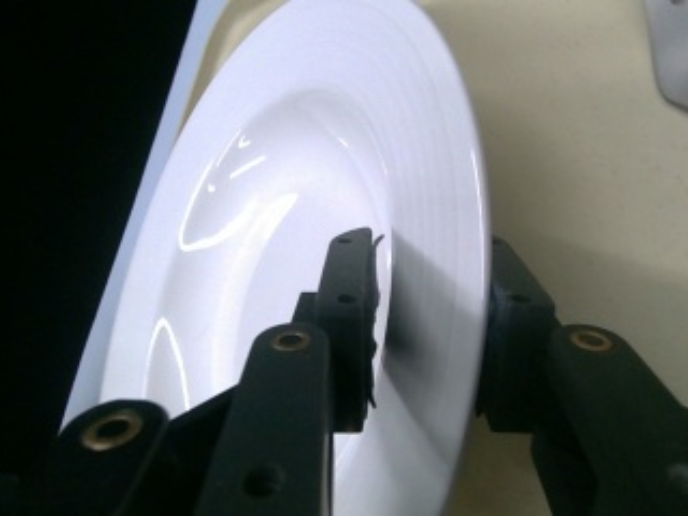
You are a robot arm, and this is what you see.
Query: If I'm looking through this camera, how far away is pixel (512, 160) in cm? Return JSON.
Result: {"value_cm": 11.5}
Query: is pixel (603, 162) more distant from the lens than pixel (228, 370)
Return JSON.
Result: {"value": false}
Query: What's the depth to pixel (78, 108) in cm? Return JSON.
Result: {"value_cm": 45.1}
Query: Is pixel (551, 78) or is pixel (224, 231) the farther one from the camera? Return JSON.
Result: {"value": "pixel (224, 231)"}
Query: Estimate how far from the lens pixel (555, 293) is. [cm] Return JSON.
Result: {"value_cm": 9.8}
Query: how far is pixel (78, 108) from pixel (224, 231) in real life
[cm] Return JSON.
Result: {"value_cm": 33.3}
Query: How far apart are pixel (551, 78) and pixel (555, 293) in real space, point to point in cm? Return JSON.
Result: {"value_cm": 5.4}
